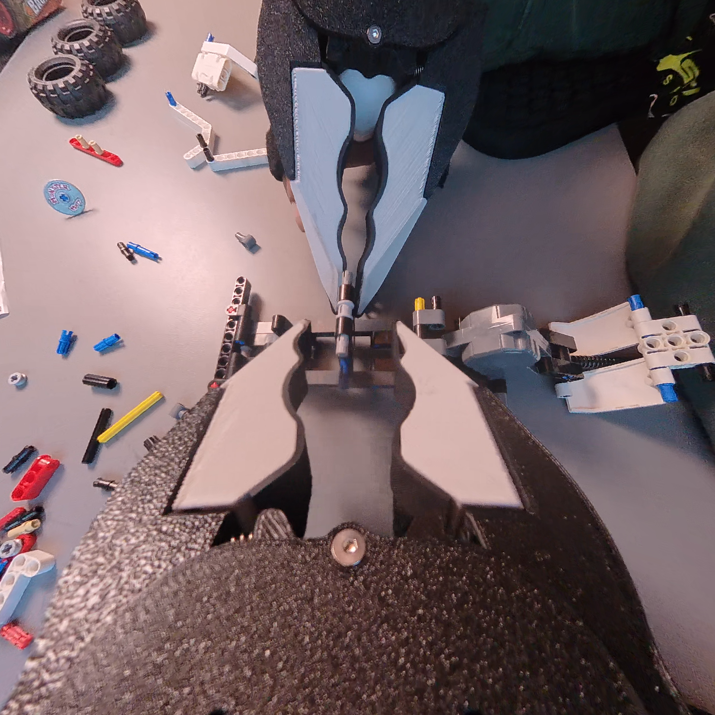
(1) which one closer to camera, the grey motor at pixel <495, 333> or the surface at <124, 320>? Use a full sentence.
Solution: When the grey motor at pixel <495, 333> and the surface at <124, 320> are compared by distance to the camera, the closer is the grey motor at pixel <495, 333>.
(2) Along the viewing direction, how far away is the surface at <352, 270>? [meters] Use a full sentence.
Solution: The surface at <352, 270> has a depth from the camera of 0.211 meters.
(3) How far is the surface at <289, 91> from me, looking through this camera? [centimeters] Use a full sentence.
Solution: The distance from the camera to the surface at <289, 91> is 12.4 centimeters.
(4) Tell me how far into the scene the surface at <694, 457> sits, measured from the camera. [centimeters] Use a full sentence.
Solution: The surface at <694, 457> is at a depth of 16.2 centimeters.
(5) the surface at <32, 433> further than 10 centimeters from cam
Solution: Yes.
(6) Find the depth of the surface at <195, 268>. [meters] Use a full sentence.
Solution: The surface at <195, 268> sits 0.215 meters from the camera.
